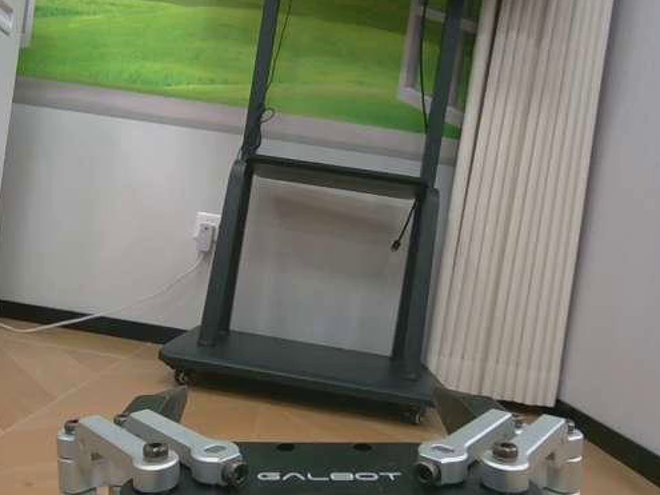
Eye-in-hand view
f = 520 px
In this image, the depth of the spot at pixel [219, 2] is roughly one hundred sixty-four centimetres.
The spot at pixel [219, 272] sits one hundred thirty-three centimetres from the camera.
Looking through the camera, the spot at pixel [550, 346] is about one hundred fifty-three centimetres away.
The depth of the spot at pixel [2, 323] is one hundred fifty-one centimetres.
